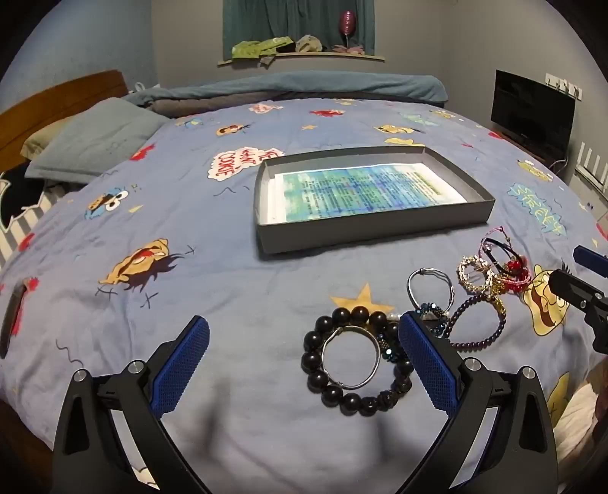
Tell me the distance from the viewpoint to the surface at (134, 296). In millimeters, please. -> Approx. 189 millimeters
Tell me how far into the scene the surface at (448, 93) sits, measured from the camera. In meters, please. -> Approx. 1.637 meters
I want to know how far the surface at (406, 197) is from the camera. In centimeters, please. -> Approx. 29.5 centimeters
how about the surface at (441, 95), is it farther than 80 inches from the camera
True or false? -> False
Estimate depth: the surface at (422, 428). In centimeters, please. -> Approx. 11.5 centimeters
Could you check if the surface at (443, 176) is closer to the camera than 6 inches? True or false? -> False
